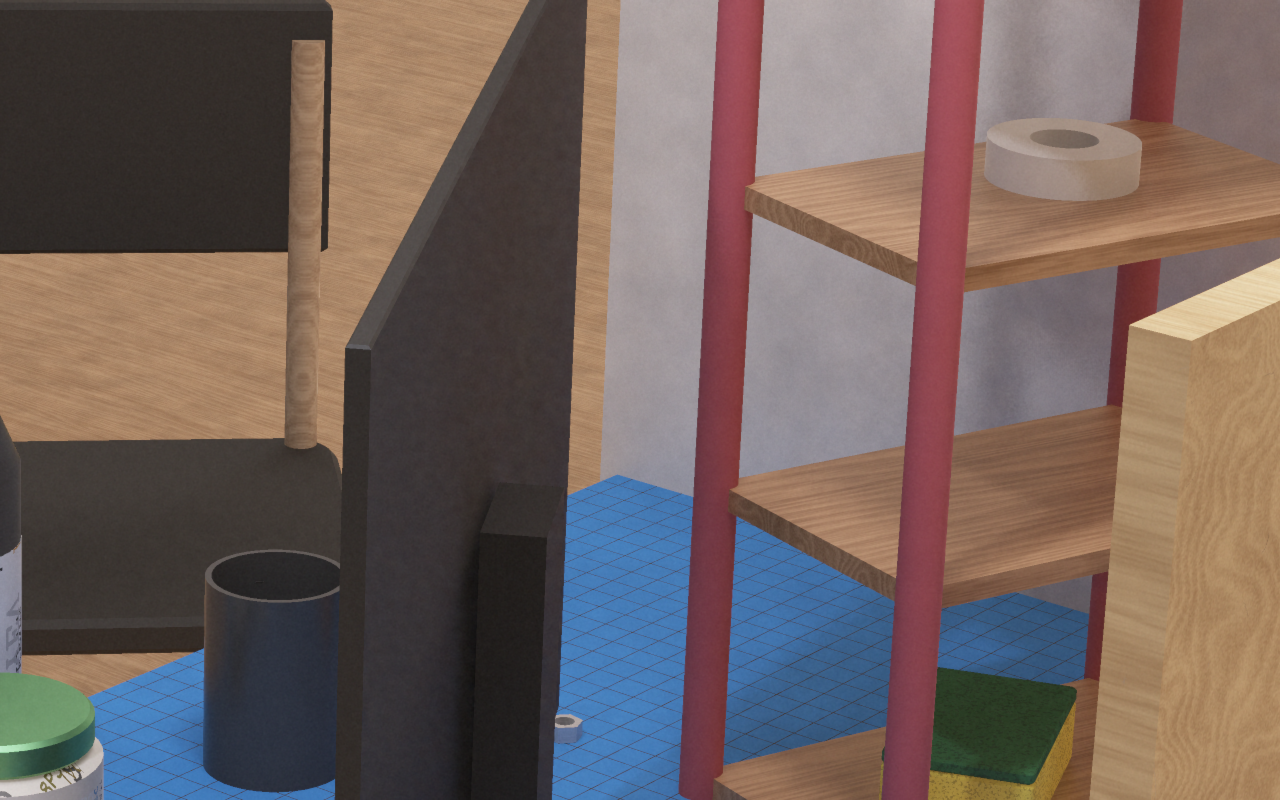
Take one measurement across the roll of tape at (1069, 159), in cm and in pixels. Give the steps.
True size: about 6.9 cm
Edges: (986, 153), (1139, 165)
Apparent size = sqrt((1139 - 986)^2 + (165 - 153)^2) = 153 px
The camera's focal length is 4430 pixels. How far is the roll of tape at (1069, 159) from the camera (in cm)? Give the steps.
Depth = focal length * true size / apparent size = 4430 * 6.9 / 153 = 199.8 cm
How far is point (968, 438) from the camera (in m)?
2.131
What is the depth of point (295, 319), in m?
3.780
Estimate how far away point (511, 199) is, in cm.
167.3
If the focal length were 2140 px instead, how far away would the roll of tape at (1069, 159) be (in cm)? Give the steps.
Depth = focal length * true size / apparent size = 2140 * 6.9 / 153 = 96.5 cm
